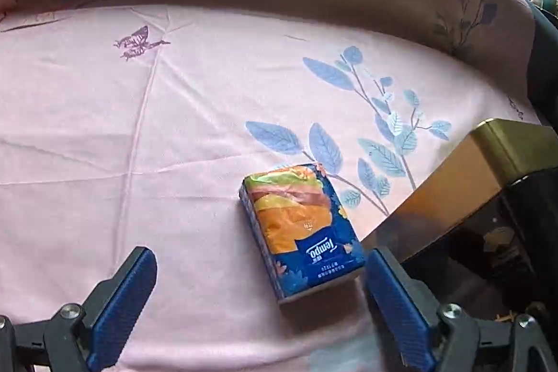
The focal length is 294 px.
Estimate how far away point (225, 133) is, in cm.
20.3
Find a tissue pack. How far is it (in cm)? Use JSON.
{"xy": [300, 234], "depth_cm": 14.3}
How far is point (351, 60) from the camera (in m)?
0.29
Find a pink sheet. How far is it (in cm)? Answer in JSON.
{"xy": [73, 145], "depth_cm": 17.3}
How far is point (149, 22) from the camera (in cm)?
27.0
